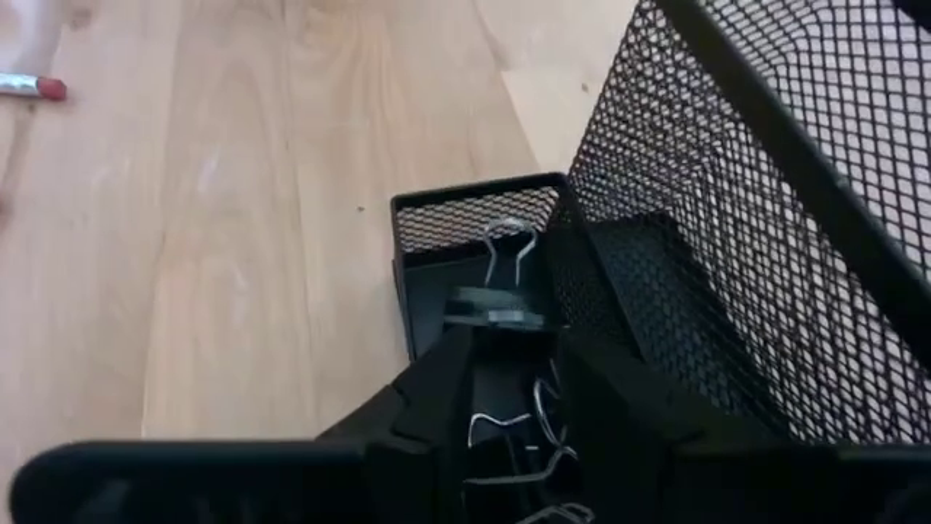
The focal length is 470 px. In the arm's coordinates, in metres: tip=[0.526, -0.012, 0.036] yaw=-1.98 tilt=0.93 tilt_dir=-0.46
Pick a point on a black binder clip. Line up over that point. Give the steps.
Black binder clip: pixel (495, 307)
Spot straight below the gripper: (495, 394)
Error right in the image ~ 0.000 m
Error up in the image ~ 0.024 m
Image right, in the arm's axes = (cos(yaw), sin(yaw)) = (cos(-1.98), sin(-1.98)) = (-0.398, -0.917)
Image up, in the arm's axes = (-sin(yaw), cos(yaw)) = (0.917, -0.398)
Move = error right * image right + error up * image up = 0.000 * (-0.398, -0.917) + 0.024 * (0.917, -0.398) = (0.022, -0.010) m
Goal = tip + move = (0.526, -0.012) + (0.022, -0.010) = (0.548, -0.022) m
Distance to move = sqrt(0.022**2 + (-0.010)**2) = 0.024 m
Lined up before the move (within 0.02 m)? 0.024 >= 0.02, so no
